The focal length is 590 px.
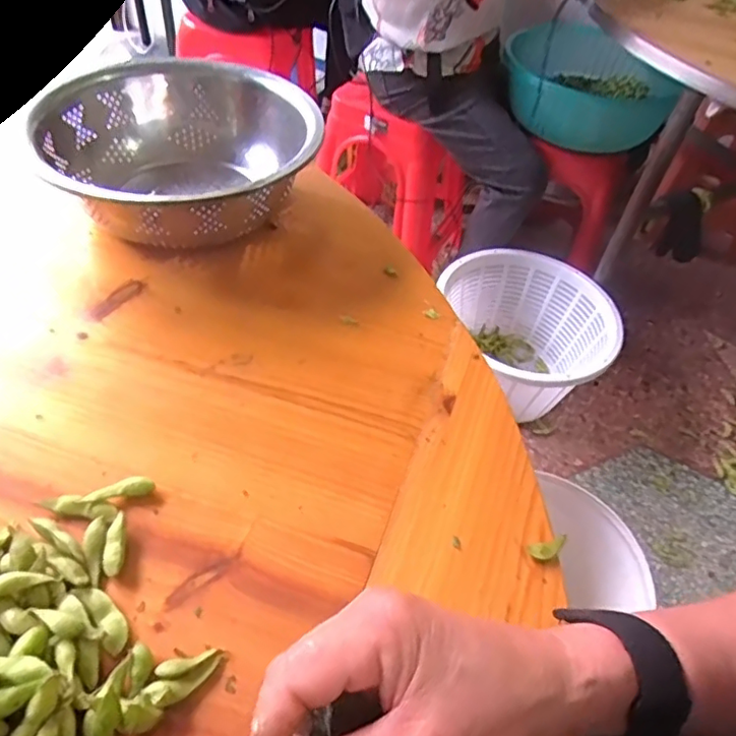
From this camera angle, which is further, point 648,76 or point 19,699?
point 648,76

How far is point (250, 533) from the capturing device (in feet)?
1.112

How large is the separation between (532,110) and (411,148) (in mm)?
276

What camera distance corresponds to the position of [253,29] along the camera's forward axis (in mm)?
1487

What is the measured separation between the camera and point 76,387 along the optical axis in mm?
397

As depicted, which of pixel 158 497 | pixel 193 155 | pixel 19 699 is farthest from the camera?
pixel 193 155

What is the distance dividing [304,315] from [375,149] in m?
1.040

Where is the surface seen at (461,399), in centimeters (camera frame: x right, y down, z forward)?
(6.6, 2.2, 41.9)

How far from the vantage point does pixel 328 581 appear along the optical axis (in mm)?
325

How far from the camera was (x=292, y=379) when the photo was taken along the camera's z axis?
0.419 metres

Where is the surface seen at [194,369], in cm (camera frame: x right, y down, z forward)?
(-12.3, 0.1, 41.6)

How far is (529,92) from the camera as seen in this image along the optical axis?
1.257 m

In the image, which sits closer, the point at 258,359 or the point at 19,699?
the point at 19,699

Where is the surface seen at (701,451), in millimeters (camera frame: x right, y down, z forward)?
(793, 199, 1396)

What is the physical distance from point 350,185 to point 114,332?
159.0 centimetres

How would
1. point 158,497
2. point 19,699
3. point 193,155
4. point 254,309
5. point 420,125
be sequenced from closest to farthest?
point 19,699 < point 158,497 < point 254,309 < point 193,155 < point 420,125

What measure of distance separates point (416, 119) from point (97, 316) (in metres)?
1.034

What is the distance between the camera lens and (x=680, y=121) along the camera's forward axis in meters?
1.076

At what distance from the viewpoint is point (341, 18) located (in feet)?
4.216

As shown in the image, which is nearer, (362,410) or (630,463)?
(362,410)

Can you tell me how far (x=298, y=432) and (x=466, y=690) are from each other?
206mm

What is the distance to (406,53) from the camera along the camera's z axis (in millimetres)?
1209

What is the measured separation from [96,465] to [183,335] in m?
0.117
